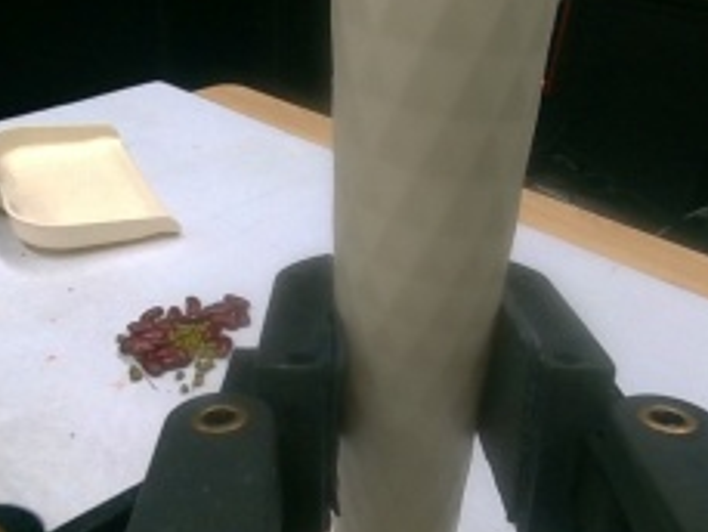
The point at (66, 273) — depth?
around 41.0 cm
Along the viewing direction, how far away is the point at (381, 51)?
around 6.7 cm
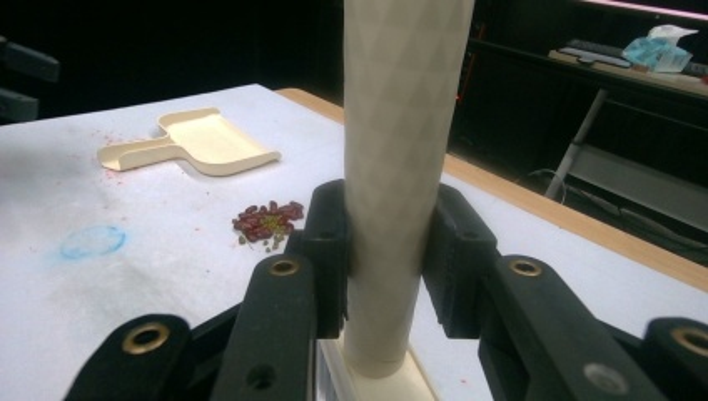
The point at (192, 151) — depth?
around 47.3 cm
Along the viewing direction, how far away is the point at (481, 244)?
around 7.4 cm
